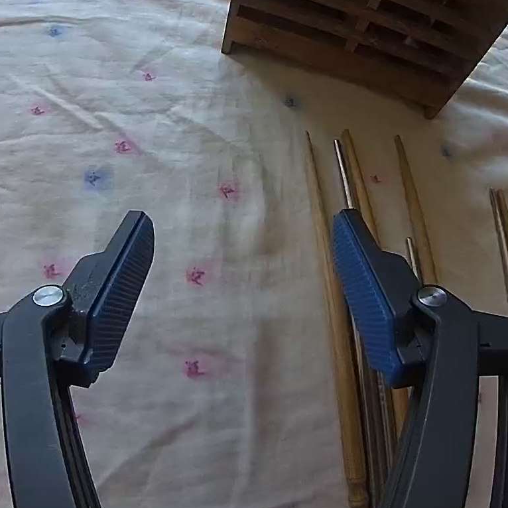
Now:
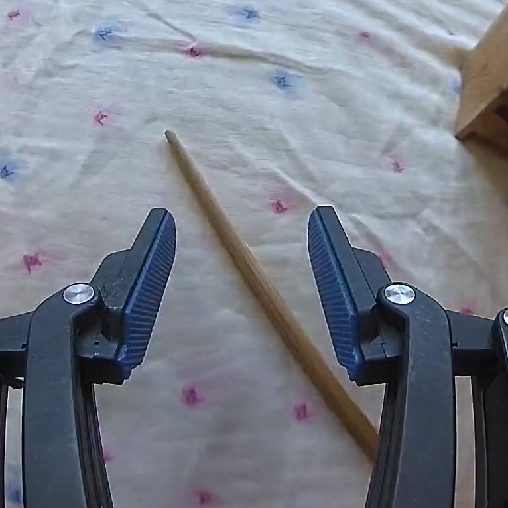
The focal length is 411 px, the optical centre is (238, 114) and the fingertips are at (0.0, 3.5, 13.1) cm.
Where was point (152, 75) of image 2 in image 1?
out of view
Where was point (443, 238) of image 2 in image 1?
[195, 127]
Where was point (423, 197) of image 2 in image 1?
[174, 97]
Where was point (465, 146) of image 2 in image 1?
[231, 57]
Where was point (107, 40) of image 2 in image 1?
out of view
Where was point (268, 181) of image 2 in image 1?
[31, 96]
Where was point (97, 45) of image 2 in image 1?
out of view
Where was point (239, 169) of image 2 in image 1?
[11, 91]
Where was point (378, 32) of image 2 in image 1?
out of view
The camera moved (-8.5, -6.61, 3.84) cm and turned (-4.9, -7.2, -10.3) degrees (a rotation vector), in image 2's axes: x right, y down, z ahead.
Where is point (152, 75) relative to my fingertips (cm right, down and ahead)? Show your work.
Match in image 1: out of view, so can't triangulate
Depth ≈ 16.8 cm
Right of the camera = (x − centre x) × depth ÷ focal length = (152 − 238) × 16.8 ÷ 411 = -3.5 cm
Down from the camera = (y − centre y) × depth ÷ focal length = (75 − 114) × 16.8 ÷ 411 = -1.6 cm
From the fingertips = (right, down, depth) − fingertips = (-3.5, -1.6, 16.8) − (0.0, 3.5, 13.1) = (-3.5, -5.1, 3.7) cm
Between the fingers? no
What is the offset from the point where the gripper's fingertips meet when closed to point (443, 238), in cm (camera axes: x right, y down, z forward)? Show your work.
Match in image 1: (195, 127)
Lens distortion: too large to triangulate
Depth ≈ 15.7 cm
Right of the camera ≈ 8.9 cm
Down from the camera ≈ 5.4 cm
From the fingertips = (right, down, depth) − fingertips = (8.9, 5.4, 15.7) − (0.0, 3.5, 13.1) = (8.9, 1.9, 2.6) cm
Between the fingers? no
